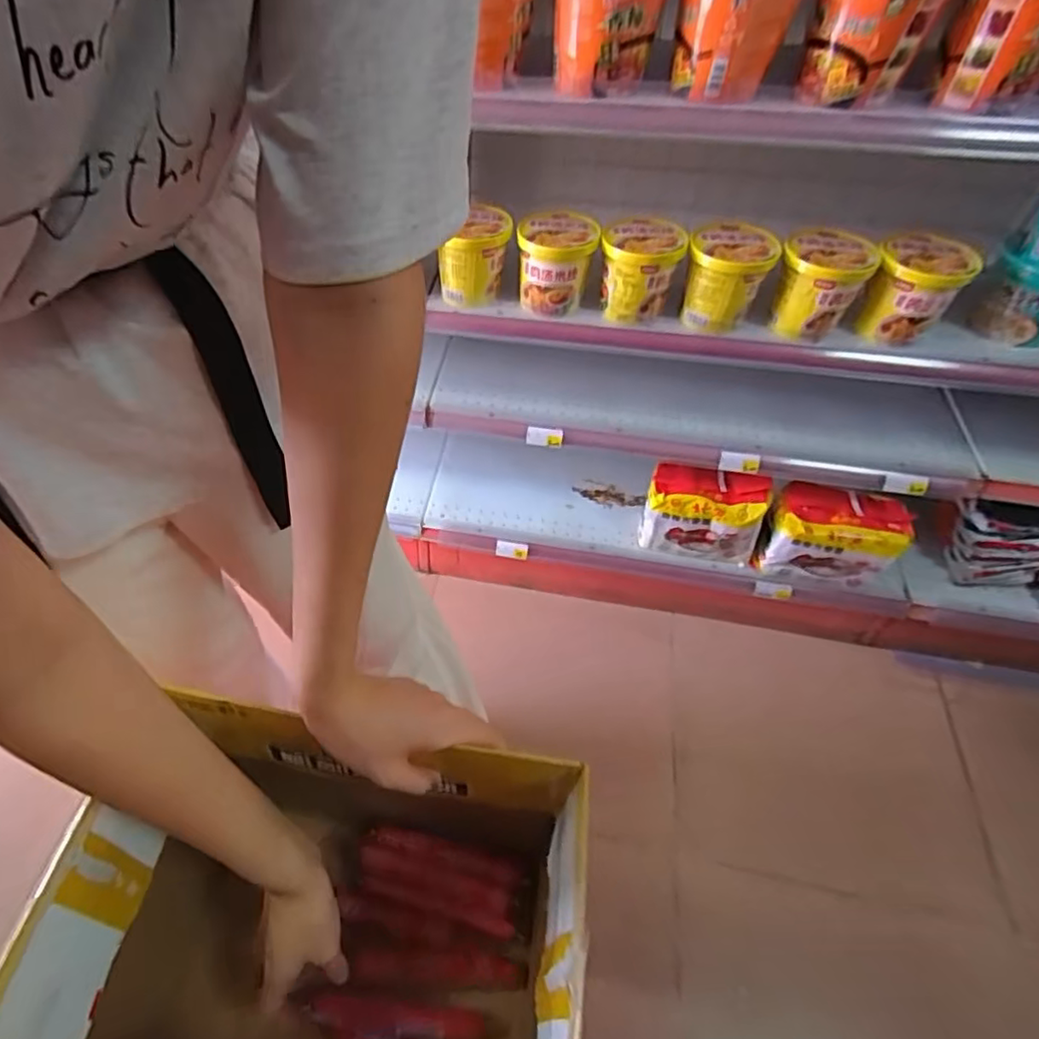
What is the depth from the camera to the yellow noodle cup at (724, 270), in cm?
86.6
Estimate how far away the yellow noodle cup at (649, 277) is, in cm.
88.9
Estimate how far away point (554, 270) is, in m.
0.860
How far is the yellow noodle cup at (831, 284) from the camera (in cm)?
85.1
